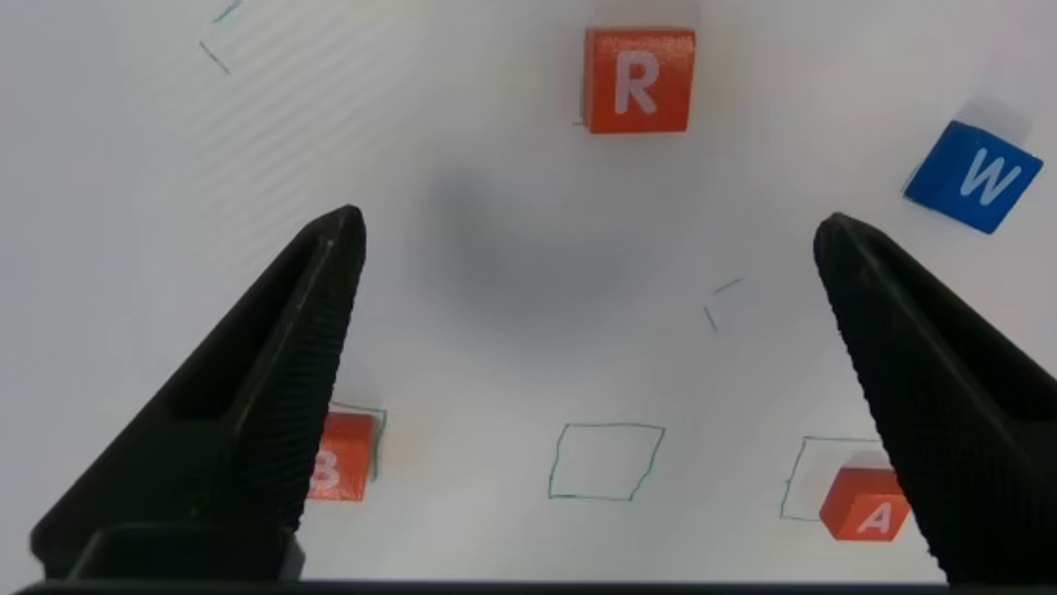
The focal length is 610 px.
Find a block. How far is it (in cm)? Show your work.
Location: (638, 57)
Edge pixels: (586, 80), (692, 82)
Span in the image = √((692 − 586)² + (82 − 80)²) = 106 px
Physical span ≈ 3.0 cm
Depth = focal length × physical span ÷ span in the image = 610 × 3.0 ÷ 106 = 17.3 cm
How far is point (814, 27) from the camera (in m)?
0.188
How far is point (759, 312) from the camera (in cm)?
23.0
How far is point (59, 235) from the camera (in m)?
0.187
